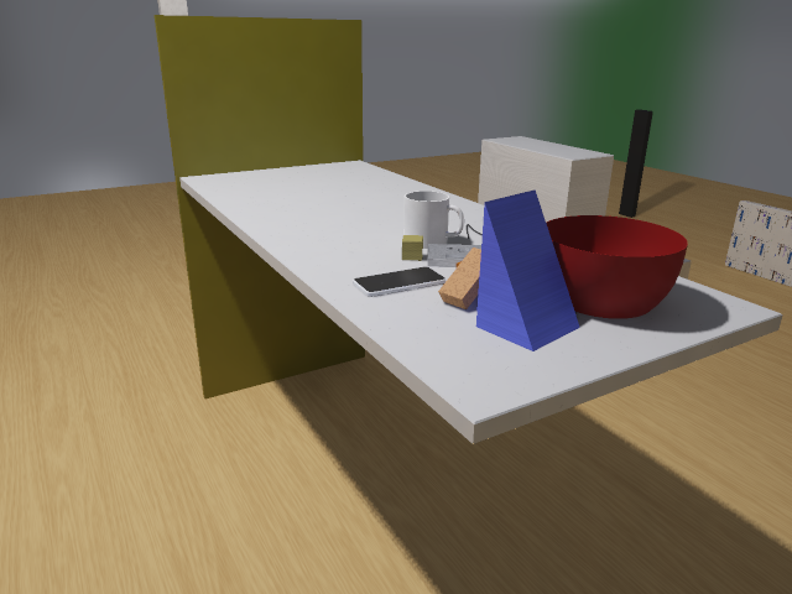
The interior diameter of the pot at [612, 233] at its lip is 8 in.
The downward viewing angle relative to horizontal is 23 degrees.
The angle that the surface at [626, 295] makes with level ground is 74 degrees.
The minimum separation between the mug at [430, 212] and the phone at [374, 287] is 5 in.
